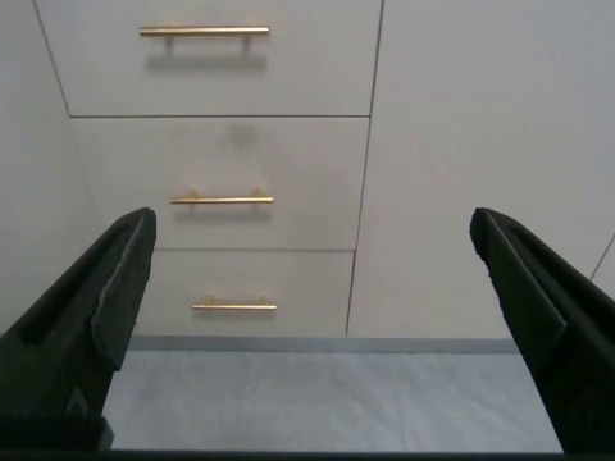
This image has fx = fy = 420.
Check if the surface at <579, 183> is closer to camera than the surface at <270, 387>. yep
What distance is the surface at <241, 172> from the camera at? Depth: 61.2 centimeters.
Is the surface at <577, 137> more distant from the camera than 100 centimeters? nope
Estimate depth: the surface at <101, 58>. Its depth is about 50.9 centimeters.
Calculate the distance from the surface at <241, 172> to the surface at <577, 137>. They're about 46.6 centimeters apart.
Note to self: check how much farther the surface at <241, 357> is from the camera than the surface at <532, 132>. The surface at <241, 357> is 27.9 centimeters farther back.
